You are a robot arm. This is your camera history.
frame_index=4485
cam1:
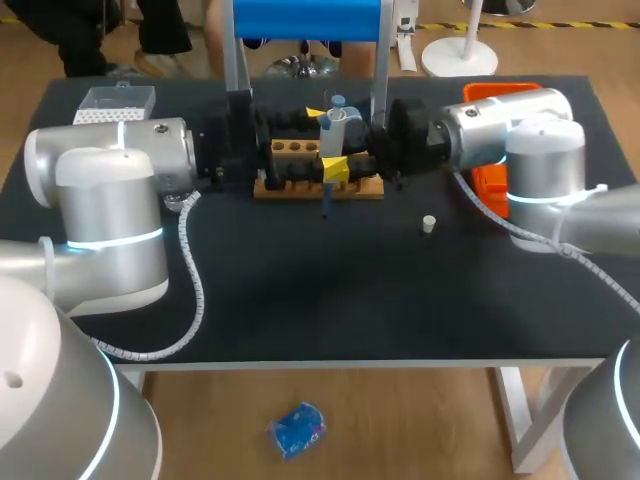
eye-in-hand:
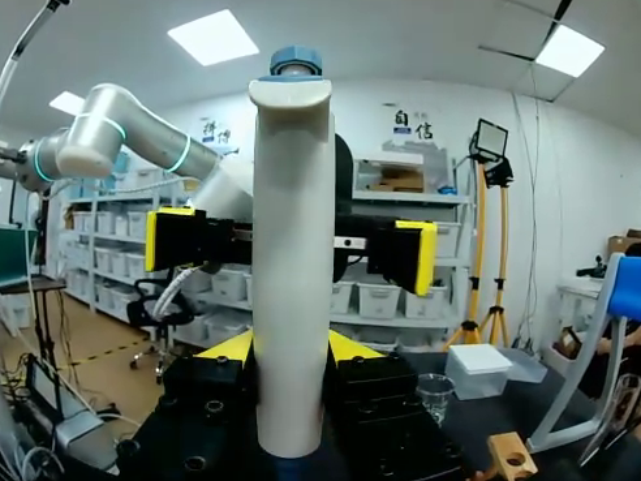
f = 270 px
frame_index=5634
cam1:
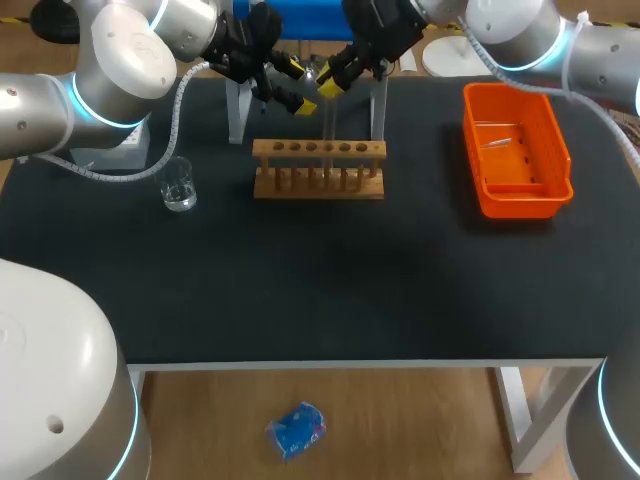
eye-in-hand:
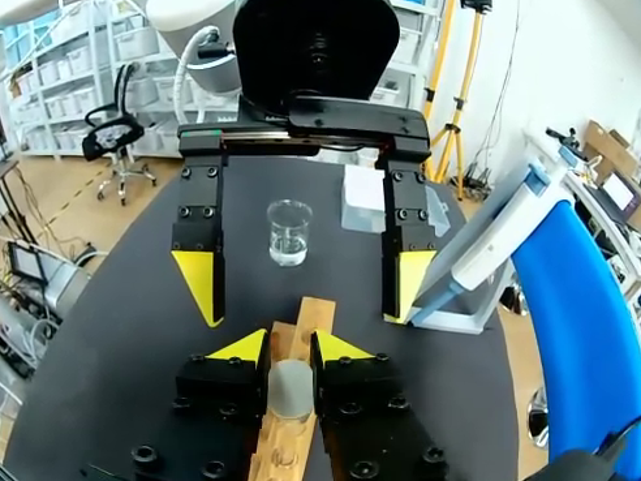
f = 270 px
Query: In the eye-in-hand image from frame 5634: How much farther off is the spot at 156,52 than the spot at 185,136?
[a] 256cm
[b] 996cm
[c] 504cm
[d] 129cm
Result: [d]
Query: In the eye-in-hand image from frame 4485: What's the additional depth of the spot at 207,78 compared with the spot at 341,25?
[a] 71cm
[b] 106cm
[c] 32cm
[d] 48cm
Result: [a]
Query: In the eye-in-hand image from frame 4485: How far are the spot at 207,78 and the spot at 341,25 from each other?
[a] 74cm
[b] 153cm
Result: [b]
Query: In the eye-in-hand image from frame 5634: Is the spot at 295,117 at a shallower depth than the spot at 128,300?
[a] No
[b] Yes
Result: [b]
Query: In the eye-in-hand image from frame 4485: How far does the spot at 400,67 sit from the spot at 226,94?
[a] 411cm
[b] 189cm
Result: [b]
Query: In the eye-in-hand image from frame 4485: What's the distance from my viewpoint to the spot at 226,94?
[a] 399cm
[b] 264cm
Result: [b]
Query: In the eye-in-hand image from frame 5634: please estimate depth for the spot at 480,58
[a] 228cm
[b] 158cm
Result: [b]
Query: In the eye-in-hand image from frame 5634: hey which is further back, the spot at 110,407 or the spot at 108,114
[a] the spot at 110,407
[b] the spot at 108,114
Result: [b]
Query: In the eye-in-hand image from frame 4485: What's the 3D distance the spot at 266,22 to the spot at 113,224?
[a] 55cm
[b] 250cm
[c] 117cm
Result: [b]
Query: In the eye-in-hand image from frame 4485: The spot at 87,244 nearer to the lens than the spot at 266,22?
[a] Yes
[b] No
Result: [b]
